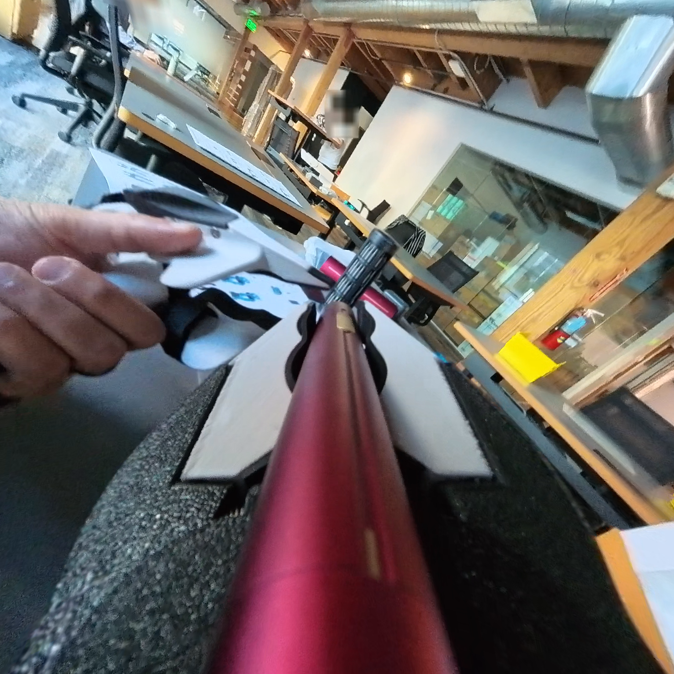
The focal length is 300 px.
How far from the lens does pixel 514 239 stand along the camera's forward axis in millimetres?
4134

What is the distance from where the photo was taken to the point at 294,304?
523 millimetres

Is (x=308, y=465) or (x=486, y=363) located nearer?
(x=308, y=465)

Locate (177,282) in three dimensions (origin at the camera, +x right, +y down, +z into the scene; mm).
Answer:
(-74, -26, 138)

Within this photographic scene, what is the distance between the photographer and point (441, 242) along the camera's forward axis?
4935 mm

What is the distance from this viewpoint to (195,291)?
29.6cm

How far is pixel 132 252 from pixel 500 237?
197.52 inches

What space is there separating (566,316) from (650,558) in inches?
97.60

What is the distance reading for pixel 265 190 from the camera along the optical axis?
1072 millimetres

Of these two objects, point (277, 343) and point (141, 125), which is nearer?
point (277, 343)

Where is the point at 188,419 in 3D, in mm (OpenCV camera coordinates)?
(-38, 21, 76)

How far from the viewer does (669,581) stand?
297 mm

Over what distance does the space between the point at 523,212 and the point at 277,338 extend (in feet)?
16.74

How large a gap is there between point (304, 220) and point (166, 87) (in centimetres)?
114.8

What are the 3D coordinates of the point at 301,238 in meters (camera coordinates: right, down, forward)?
(-0.466, -1.289, 3.840)

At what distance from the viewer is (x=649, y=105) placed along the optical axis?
2.06 m

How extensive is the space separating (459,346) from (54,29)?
4.84m

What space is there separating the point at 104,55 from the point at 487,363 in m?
3.08

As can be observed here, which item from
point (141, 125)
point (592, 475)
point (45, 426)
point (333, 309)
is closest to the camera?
point (333, 309)

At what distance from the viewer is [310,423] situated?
6.2cm

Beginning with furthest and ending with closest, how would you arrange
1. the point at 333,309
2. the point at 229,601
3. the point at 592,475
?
the point at 592,475 → the point at 333,309 → the point at 229,601

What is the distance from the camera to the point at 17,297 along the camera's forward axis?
4.84 inches

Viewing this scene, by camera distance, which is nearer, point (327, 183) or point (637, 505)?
point (637, 505)
